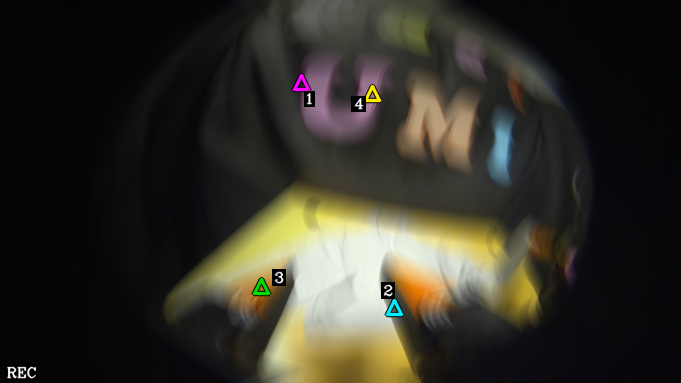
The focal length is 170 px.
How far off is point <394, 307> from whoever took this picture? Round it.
Around 10 centimetres

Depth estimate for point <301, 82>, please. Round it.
Around 50 centimetres

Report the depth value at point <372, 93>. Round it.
Around 49 centimetres

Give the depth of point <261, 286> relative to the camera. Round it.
Around 10 centimetres

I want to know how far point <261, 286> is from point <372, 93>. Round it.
Around 64 centimetres

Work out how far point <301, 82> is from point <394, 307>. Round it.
Around 74 centimetres

